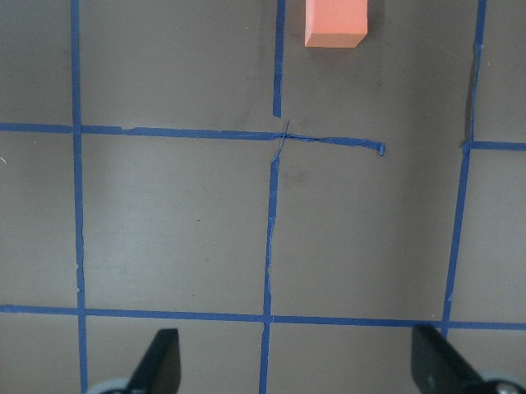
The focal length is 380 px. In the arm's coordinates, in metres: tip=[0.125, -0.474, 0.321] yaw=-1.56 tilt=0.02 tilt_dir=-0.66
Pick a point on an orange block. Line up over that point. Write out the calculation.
Orange block: pixel (334, 21)
Spot straight below the gripper: (273, 220)
Gap right in the image ≈ 0.066 m
Gap up in the image ≈ 0.218 m
Image right, in the arm's axes = (cos(yaw), sin(yaw)) = (cos(-1.56), sin(-1.56)) = (0.011, -1.000)
Image up, in the arm's axes = (-sin(yaw), cos(yaw)) = (1.000, 0.011)
Move = gap right × image right + gap up × image up = 0.066 × (0.011, -1.000) + 0.218 × (1.000, 0.011) = (0.219, -0.064) m
Target = tip + move = (0.125, -0.474) + (0.219, -0.064) = (0.344, -0.538) m
Length of the move = √(0.219² + (-0.064)²) = 0.228 m
Already lined up (within 0.02 m)? 0.228 ≥ 0.02, so no
